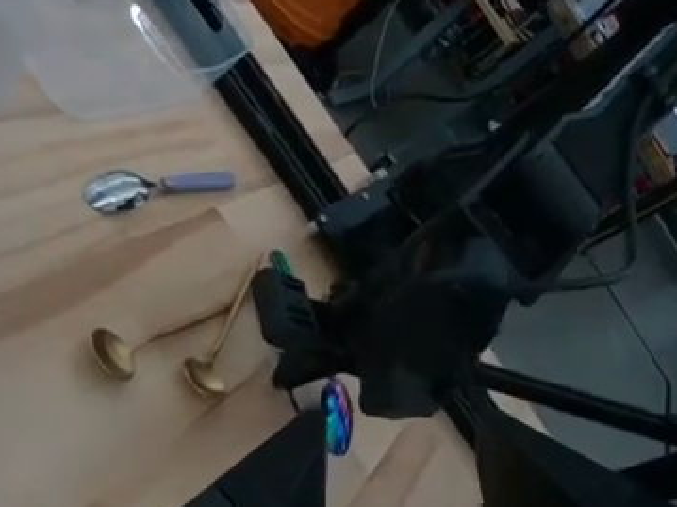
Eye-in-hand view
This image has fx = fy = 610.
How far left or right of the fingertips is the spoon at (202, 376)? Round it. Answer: Something like 0.12 metres to the left.
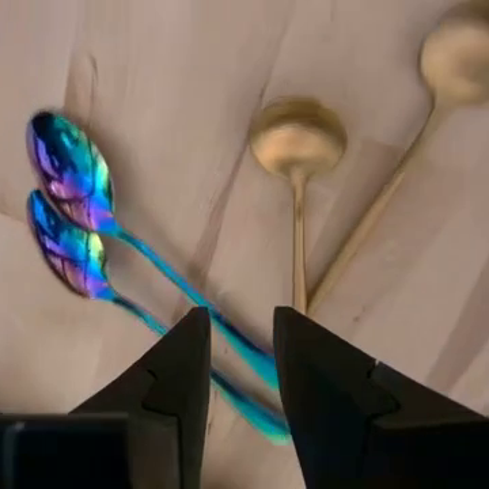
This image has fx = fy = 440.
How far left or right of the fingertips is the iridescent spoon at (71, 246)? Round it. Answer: Something like 0.08 metres to the left.
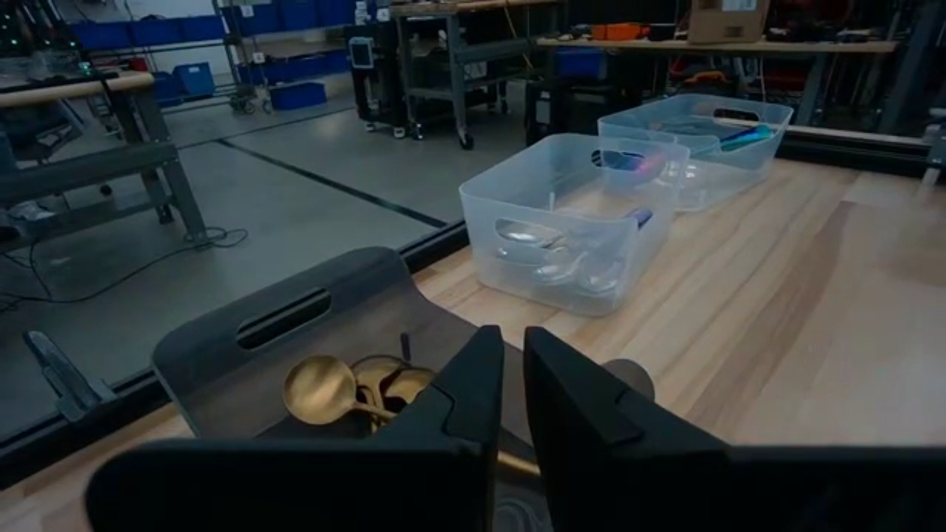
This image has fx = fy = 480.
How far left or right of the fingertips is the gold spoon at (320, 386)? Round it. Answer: Something like 0.10 metres to the left.
